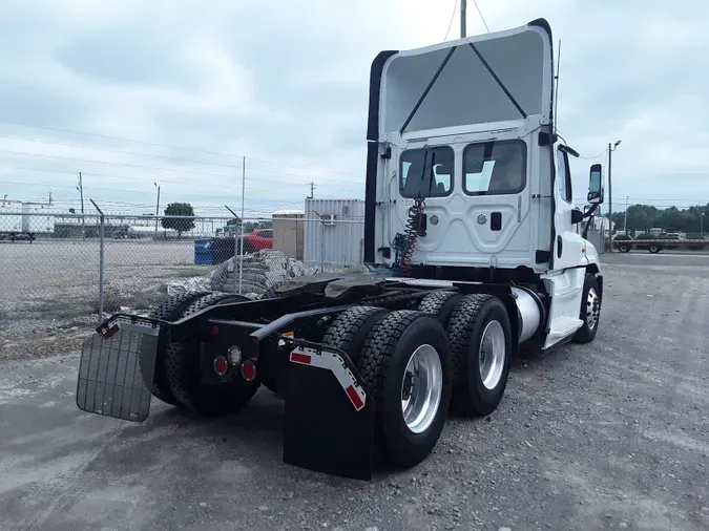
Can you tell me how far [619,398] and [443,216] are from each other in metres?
2.80

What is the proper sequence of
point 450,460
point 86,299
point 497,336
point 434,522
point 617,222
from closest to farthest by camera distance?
point 434,522
point 450,460
point 497,336
point 86,299
point 617,222

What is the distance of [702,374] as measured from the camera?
7.08 metres

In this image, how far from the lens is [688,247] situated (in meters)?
48.0

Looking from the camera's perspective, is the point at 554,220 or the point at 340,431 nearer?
the point at 340,431

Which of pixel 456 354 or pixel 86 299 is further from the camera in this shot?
pixel 86 299

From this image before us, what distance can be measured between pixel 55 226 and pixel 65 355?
2.40 meters

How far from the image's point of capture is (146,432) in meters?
4.78

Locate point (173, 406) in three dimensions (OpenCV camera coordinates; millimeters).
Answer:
(-1604, 1254, 5309)

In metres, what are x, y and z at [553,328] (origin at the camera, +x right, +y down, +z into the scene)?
(2.36, 0.76, 7.11)

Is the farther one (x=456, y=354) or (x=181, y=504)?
(x=456, y=354)

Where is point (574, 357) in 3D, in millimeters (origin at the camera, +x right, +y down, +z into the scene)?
(2905, 1216, 7910)

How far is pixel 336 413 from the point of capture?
11.8 ft

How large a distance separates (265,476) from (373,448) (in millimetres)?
750

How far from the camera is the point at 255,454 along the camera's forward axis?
4363mm

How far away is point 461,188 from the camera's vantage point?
7152 millimetres

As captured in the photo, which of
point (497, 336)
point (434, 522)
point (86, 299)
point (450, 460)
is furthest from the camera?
point (86, 299)

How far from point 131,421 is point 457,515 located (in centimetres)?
255

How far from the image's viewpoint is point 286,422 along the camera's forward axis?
12.3 ft

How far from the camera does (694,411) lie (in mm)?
5617

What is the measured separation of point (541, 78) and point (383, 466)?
15.9 feet

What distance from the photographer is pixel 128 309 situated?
31.7ft

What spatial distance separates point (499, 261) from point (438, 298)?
1.93 meters
